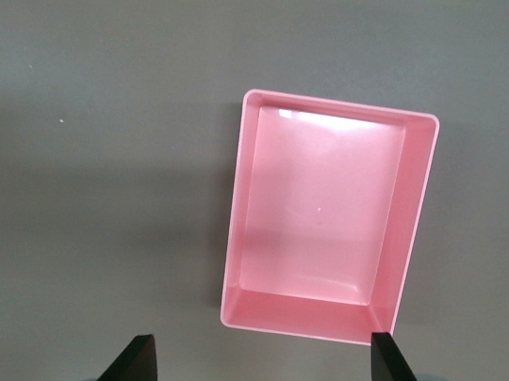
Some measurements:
Give the vertical distance between the gripper's pointing direction and the pink bin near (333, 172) in the hand-mounted camera view. Answer in a sentence.
Answer:
The pink bin is 6.5 cm up.
How far must the arm move sideways so the gripper is aligned with the pink bin? Tell me briefly.
Answer:
Roughly 8.3 cm right.
Checking: how far is the pink bin from my camera right now? Answer in a sentence.
Answer:
I'd say 55.2 cm.
